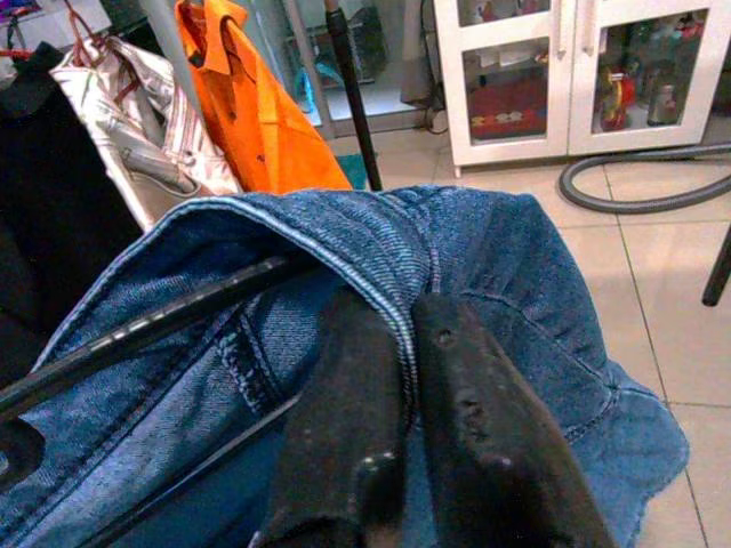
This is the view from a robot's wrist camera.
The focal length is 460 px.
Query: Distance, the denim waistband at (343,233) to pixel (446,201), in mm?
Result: 43
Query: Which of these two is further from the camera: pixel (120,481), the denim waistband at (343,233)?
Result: pixel (120,481)
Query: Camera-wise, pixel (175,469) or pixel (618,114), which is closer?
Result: pixel (175,469)
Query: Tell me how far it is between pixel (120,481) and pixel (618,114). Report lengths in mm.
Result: 1407
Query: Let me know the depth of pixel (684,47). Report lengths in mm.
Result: 1093
